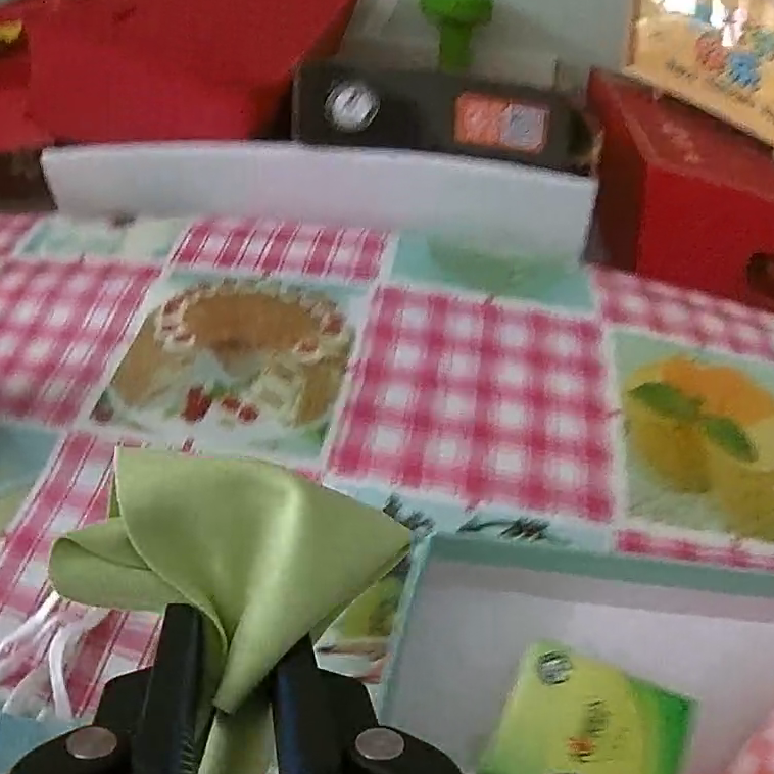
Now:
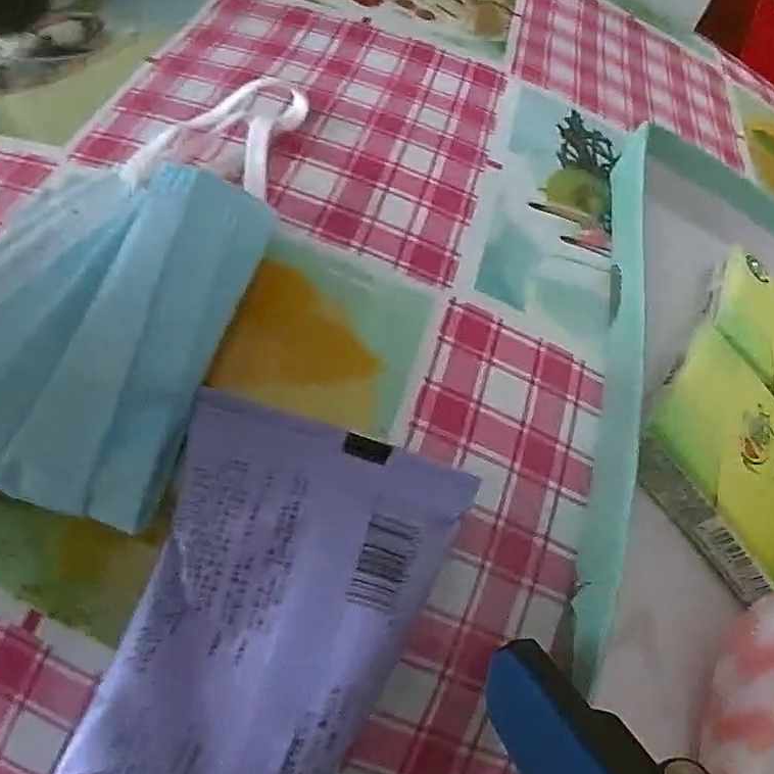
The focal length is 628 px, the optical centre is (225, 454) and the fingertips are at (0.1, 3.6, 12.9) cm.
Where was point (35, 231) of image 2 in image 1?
out of view
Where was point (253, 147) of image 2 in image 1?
[54, 670]
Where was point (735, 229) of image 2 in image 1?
[542, 613]
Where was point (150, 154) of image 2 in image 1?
out of view
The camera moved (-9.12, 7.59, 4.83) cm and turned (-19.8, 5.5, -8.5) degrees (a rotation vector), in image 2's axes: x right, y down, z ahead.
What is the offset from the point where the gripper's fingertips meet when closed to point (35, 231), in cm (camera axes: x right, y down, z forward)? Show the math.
Match in image 1: out of view, so can't triangulate
Depth ≈ 14.8 cm
Right of the camera ≈ -4.9 cm
Down from the camera ≈ -5.7 cm
Offset = (right, down, depth) - fingertips = (-4.9, -5.7, 14.8) - (0.1, 3.6, 12.9) = (-5.0, -9.3, 1.9) cm
Would the fingertips close on that exact spot? no
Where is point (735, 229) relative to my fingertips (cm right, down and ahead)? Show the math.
Match in image 1: (542, 613)
Lens distortion: too large to triangulate
Depth ≈ 16.4 cm
Right of the camera ≈ 19.0 cm
Down from the camera ≈ -8.4 cm
Offset = (right, down, depth) - fingertips = (19.0, -8.4, 16.4) - (0.1, 3.6, 12.9) = (18.9, -12.0, 3.5) cm
Would the fingertips close on that exact spot? no
